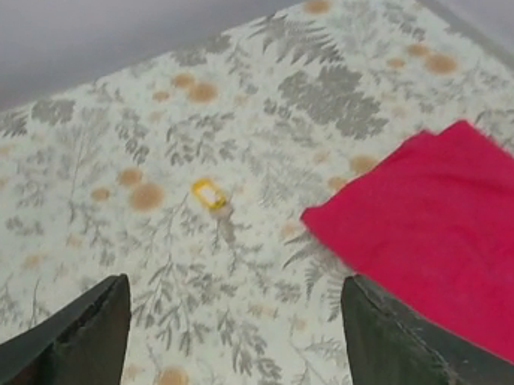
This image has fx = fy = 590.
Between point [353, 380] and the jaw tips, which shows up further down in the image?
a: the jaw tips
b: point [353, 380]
b: point [353, 380]
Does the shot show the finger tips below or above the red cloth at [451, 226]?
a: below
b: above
a: below
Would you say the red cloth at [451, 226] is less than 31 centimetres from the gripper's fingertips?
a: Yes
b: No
b: No
